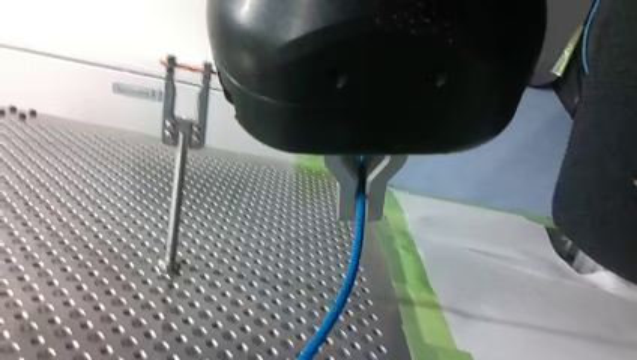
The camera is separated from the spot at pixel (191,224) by 46 cm.
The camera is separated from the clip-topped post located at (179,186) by 36 cm.
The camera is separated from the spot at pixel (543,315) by 46 cm.
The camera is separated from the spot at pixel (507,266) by 57 cm.
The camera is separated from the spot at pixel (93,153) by 60 cm.
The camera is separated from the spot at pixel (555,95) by 116 cm.
